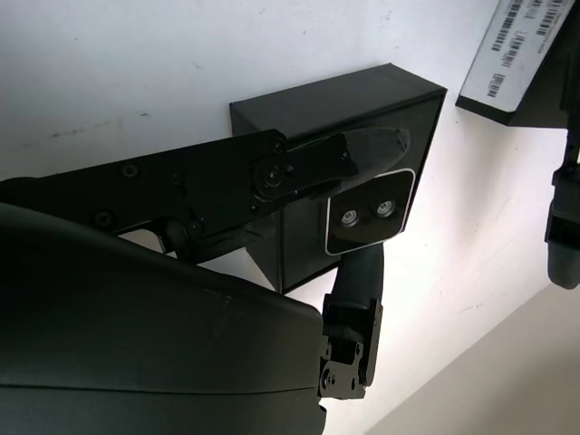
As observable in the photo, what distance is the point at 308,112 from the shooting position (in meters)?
0.12

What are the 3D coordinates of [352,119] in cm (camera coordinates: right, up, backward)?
(1.9, 3.4, -12.1)

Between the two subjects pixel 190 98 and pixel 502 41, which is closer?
pixel 190 98

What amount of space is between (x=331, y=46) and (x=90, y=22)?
89 millimetres

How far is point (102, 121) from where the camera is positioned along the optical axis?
0.12 m

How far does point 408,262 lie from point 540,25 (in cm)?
18.5

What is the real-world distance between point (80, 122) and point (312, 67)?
0.09 meters

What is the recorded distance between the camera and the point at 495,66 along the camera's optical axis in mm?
200

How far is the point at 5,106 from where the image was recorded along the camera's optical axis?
10.5cm

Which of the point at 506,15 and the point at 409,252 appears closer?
the point at 506,15

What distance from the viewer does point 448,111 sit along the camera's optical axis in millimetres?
221

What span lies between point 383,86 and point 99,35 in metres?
0.10

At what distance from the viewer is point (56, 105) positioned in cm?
11.2

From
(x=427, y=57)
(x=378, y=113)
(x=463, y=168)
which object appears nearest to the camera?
(x=378, y=113)

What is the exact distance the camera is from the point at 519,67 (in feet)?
0.63

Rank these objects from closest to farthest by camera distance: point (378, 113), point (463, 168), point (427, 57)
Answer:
point (378, 113)
point (427, 57)
point (463, 168)

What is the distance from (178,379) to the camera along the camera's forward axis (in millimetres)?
61

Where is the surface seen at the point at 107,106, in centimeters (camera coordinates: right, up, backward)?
(-6.4, 3.8, -11.9)

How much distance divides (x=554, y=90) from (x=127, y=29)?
0.704 ft

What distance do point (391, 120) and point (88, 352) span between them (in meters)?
0.12

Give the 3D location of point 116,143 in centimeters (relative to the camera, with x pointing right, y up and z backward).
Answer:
(-6.5, 2.7, -12.7)

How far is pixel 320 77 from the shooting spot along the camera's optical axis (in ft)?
0.51

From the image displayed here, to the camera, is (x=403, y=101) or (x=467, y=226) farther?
(x=467, y=226)
